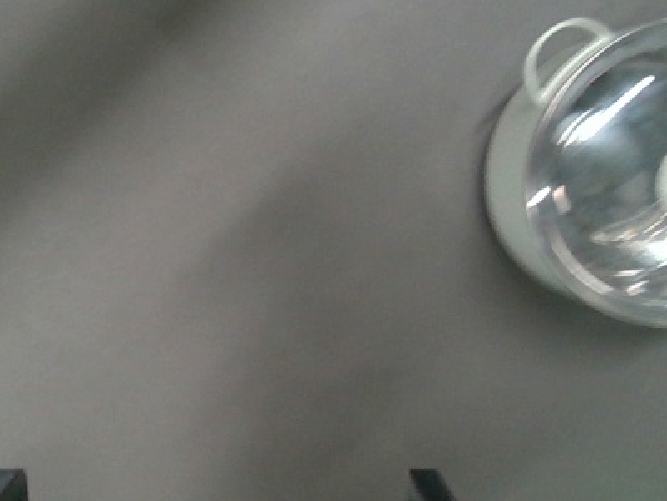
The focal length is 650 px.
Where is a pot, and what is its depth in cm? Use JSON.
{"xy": [629, 183], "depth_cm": 59.9}
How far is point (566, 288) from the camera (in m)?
0.527
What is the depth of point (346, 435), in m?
0.691
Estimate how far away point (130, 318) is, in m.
0.688
